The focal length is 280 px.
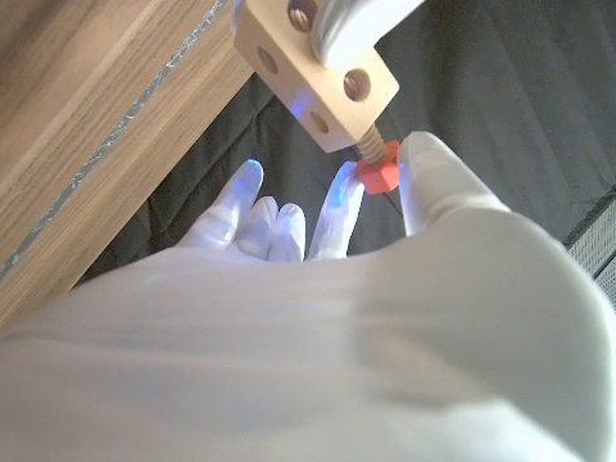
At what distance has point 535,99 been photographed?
67.7 centimetres

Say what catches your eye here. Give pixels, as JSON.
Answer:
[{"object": "wooden block", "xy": [317, 64]}, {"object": "red-headed screw", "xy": [375, 167]}]

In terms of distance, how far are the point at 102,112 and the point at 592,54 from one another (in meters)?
0.975

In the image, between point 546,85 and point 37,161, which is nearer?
point 37,161

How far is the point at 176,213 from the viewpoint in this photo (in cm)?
55.6

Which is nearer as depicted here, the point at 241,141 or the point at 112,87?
the point at 112,87

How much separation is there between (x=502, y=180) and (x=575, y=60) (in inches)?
11.28

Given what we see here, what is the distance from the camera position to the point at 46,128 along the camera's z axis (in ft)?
0.698

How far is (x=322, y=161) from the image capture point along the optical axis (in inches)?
23.56

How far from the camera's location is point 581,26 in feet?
2.200

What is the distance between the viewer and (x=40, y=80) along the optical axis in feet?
0.592

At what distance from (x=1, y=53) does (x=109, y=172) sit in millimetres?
209

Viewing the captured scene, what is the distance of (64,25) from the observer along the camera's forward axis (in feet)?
0.558

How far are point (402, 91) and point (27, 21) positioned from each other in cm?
60.7

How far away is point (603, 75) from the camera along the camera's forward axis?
70.3cm

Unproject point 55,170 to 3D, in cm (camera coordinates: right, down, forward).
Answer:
(-23.2, -5.2, 25.4)

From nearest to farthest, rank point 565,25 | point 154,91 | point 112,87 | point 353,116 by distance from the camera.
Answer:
point 353,116 < point 112,87 < point 154,91 < point 565,25

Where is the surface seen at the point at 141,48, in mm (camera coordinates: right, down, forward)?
(-142, -143, 241)
